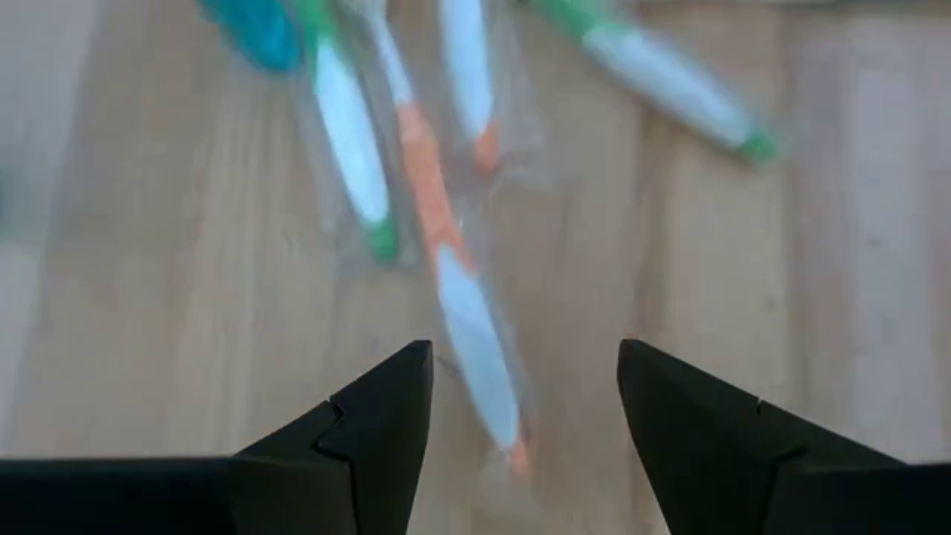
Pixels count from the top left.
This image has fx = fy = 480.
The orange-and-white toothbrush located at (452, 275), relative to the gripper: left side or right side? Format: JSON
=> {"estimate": "left"}
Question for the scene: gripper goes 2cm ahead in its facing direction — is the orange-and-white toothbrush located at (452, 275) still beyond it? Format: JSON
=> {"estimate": true}
